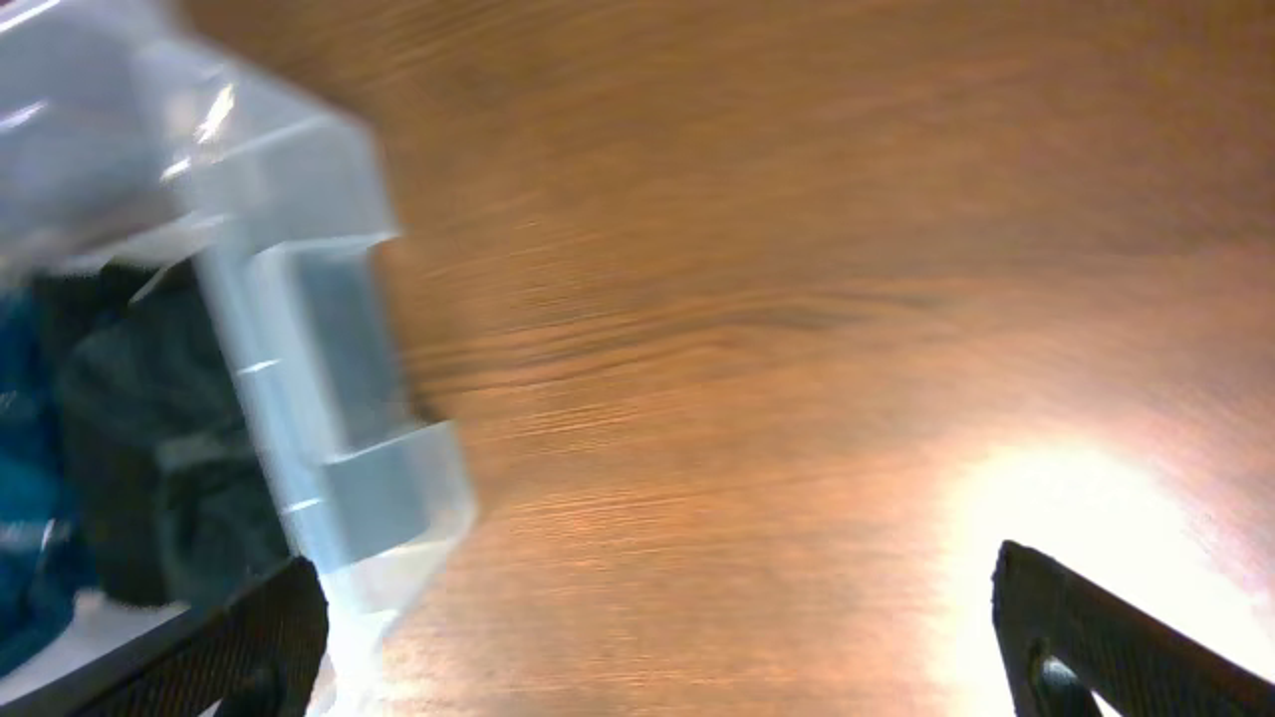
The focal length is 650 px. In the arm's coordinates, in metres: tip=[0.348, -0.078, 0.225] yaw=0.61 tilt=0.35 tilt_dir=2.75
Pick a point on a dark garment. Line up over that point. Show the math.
Dark garment: pixel (184, 534)
Where the gripper would land: (725, 362)
Gap right in the image ≈ -0.276 m
Gap up in the image ≈ -0.091 m
Image right, in the arm's axes = (cos(yaw), sin(yaw)) = (cos(0.61), sin(0.61)) = (0.820, 0.573)
Image up, in the arm's axes = (-sin(yaw), cos(yaw)) = (-0.573, 0.820)
Move = gap right · image right + gap up · image up = -0.276 · (0.820, 0.573) + (-0.091) · (-0.573, 0.820) = (-0.174, -0.233) m
Target = tip + move = (0.348, -0.078) + (-0.174, -0.233) = (0.174, -0.311) m
Distance to move = √((-0.174)² + (-0.233)²) = 0.291 m
Lined up before the move (within 0.02 m)? 0.291 ≥ 0.02, so no
